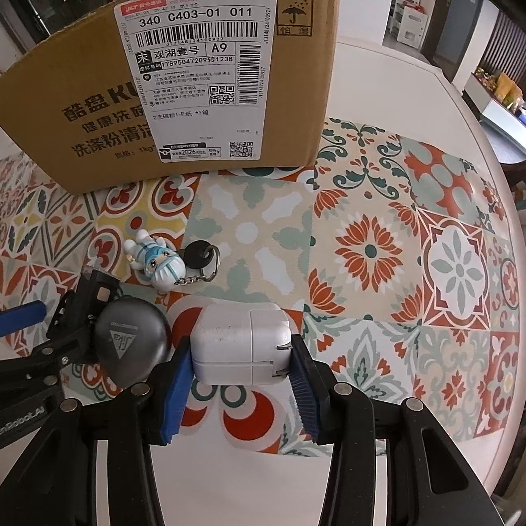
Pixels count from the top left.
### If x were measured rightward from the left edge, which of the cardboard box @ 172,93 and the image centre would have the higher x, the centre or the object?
The centre

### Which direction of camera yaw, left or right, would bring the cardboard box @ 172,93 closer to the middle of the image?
Left

